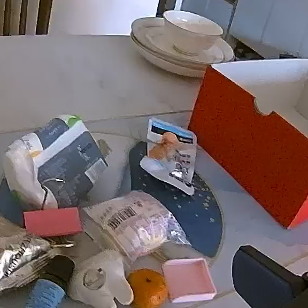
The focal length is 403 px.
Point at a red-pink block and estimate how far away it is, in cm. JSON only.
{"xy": [53, 221], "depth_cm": 36.1}
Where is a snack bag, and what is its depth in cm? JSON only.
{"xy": [136, 226], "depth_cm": 34.6}
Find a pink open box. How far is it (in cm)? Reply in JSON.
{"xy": [189, 280], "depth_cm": 35.9}
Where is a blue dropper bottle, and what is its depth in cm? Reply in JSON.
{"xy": [47, 293], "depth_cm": 30.3}
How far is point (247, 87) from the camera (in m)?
0.575
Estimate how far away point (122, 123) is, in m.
0.560
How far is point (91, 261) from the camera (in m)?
0.334
